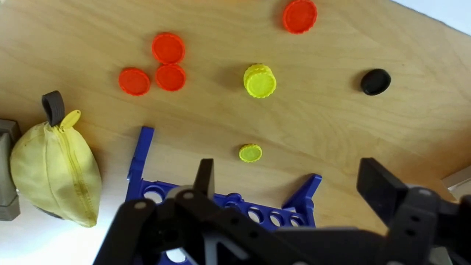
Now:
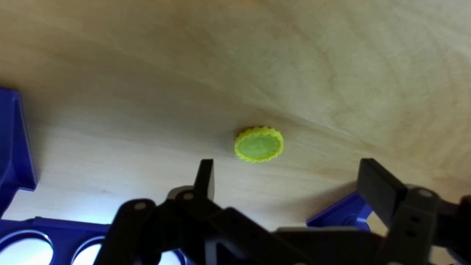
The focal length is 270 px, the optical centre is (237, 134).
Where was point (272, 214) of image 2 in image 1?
[259, 199]
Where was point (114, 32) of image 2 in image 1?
[197, 108]
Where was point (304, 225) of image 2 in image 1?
[280, 209]
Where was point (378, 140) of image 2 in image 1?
[307, 151]
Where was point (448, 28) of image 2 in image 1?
[318, 105]
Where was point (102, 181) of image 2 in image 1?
[170, 174]
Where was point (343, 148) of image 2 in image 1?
[291, 155]
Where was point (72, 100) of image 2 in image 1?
[173, 132]
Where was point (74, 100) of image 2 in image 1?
[174, 132]
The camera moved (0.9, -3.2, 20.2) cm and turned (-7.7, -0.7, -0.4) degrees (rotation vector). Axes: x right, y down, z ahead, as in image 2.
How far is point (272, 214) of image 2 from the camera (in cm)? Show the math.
Match in image 1: (259, 199)
Lens distortion: small
Corrected for the turn = (259, 199) rotated by (7.7, 0.7, 0.4) degrees = (261, 162)
Shift in y = 162 - 214 = -52 px
Pixels from centre = 162 - 134 = 28 px
Depth = (focal length · move down - pixels from centre · move ahead) / shift = (270 · (-3.2) - 28 · 20.2) / (-52) = (-864 - 565.6) / (-52) = -1429.6 / (-52) = 27.5 cm
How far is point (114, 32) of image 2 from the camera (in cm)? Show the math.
Match in image 1: (197, 108)
Lens distortion: small
Corrected for the turn = (197, 108) rotated by (7.7, 0.7, 0.4) degrees = (200, 70)
Shift in x = 200 - 114 = 86 px
Pixels from centre = 200 - 237 = -37 px
Depth = (focal length · move right - pixels from centre · move ahead) / shift = (270 · 0.9 - (-37) · 20.2) / 86 = (243 - (-747.4)) / 86 = 990.4 / 86 = 11.5 cm
